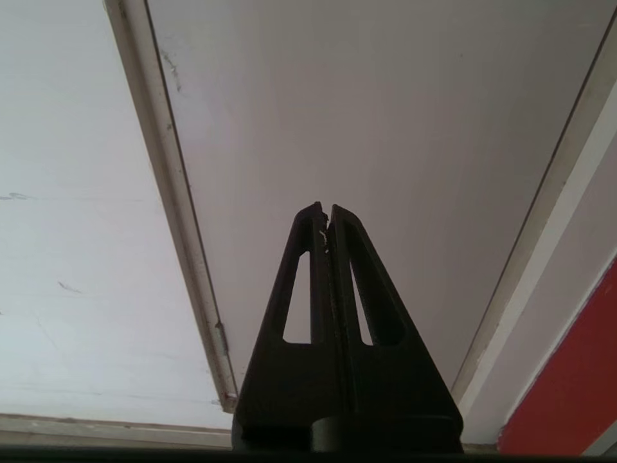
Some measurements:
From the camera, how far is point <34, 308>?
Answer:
31 inches
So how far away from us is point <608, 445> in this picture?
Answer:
24 inches
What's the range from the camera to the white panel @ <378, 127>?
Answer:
22 inches
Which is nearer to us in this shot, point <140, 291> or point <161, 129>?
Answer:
Point <161, 129>
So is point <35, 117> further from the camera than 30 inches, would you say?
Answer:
No
